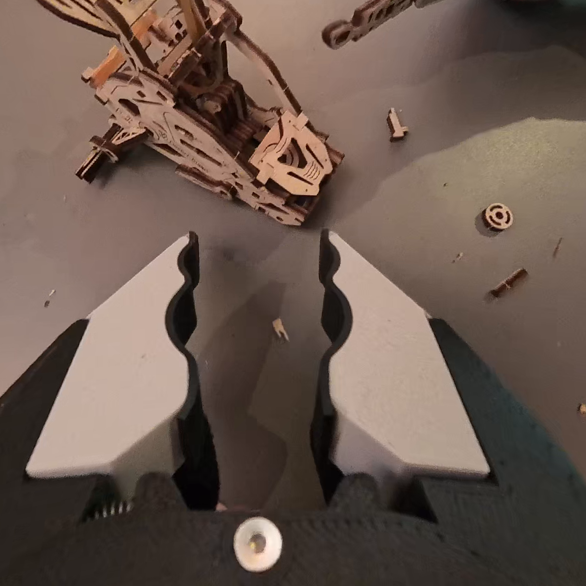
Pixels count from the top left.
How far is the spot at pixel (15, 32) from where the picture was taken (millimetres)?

Roughly 172 mm.

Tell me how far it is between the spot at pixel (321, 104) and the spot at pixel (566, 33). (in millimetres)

Roughly 151 mm.

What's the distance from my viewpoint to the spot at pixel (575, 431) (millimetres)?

Roughly 170 mm.

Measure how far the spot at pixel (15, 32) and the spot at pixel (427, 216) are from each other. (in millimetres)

Roughly 218 mm.

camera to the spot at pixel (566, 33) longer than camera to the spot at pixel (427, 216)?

Yes.

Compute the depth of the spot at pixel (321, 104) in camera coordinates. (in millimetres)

Roughly 189 mm.

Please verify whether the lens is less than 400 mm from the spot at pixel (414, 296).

Yes.

